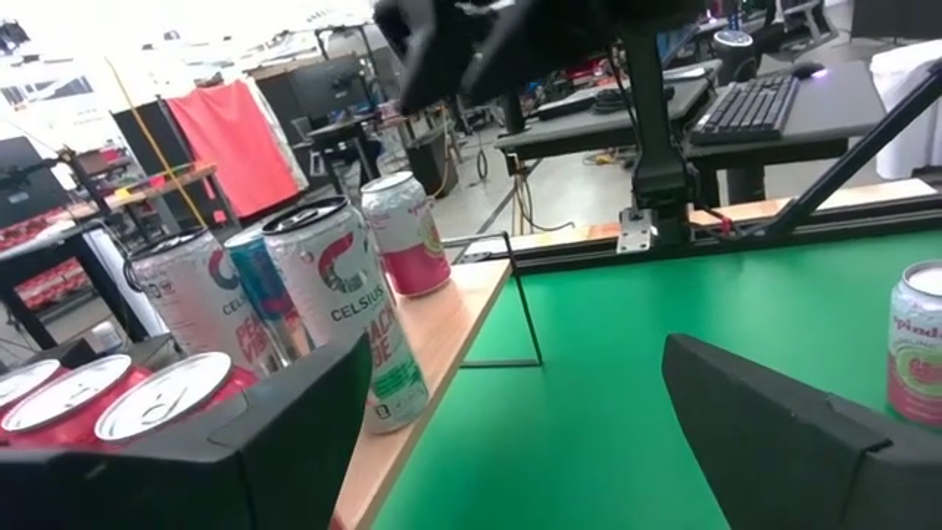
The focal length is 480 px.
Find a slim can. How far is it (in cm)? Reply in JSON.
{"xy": [326, 258], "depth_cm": 27.9}
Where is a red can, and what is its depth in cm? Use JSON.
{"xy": [200, 380], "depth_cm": 20.3}
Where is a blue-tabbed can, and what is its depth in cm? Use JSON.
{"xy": [262, 284], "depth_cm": 38.0}
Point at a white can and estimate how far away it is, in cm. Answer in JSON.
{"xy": [184, 271], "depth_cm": 32.3}
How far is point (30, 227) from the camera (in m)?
2.650
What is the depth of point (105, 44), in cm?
435.4
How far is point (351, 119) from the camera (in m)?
4.151
